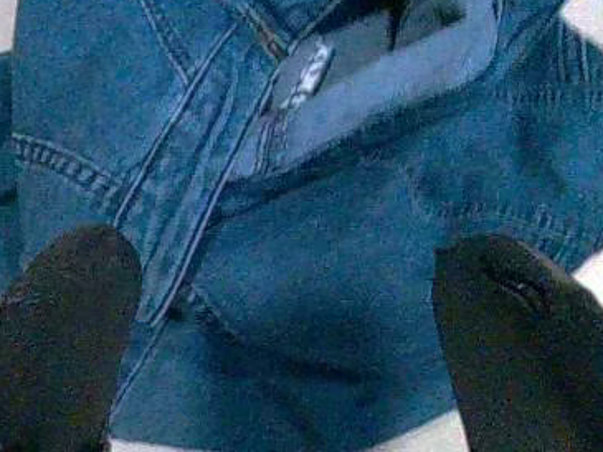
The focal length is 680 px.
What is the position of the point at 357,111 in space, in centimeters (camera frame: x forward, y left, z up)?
(28.3, -2.3, 4.7)

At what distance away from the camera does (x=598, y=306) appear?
0.264 feet

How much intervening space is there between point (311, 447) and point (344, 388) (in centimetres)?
3.3

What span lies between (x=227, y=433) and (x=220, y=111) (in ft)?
0.46

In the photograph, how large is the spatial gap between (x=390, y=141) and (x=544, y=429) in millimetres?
261

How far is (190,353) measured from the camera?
0.29 meters

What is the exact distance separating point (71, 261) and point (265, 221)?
21.8cm

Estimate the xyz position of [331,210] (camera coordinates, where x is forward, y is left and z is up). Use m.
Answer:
(0.301, -0.013, 0.007)

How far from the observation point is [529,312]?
8.0 cm

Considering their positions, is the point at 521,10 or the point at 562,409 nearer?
the point at 562,409

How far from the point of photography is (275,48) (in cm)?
34.2

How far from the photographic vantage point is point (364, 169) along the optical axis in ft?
1.03

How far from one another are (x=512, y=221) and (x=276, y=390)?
0.13 meters

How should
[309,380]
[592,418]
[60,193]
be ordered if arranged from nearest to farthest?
[592,418], [60,193], [309,380]

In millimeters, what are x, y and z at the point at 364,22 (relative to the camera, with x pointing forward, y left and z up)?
(369, -33, 110)

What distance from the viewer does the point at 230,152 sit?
0.28m

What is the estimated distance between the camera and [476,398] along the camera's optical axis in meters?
0.09

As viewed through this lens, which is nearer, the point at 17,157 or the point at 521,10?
the point at 17,157

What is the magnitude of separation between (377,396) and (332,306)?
0.05 metres

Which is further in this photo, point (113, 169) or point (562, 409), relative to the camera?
point (113, 169)

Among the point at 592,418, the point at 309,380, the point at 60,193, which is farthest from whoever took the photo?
the point at 309,380

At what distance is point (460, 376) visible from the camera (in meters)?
0.10

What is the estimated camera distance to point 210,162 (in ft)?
0.91
